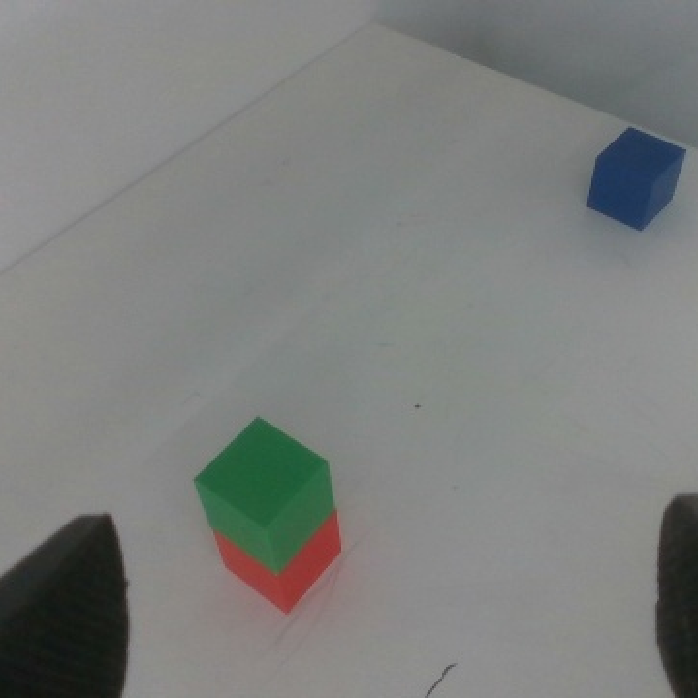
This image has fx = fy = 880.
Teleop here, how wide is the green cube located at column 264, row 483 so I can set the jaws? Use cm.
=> Approx. 6.6 centimetres
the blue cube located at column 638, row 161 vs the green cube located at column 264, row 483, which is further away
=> The blue cube
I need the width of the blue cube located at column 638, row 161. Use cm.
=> Approx. 6.7 centimetres
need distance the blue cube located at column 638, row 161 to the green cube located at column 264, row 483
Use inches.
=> Approx. 16.5 inches
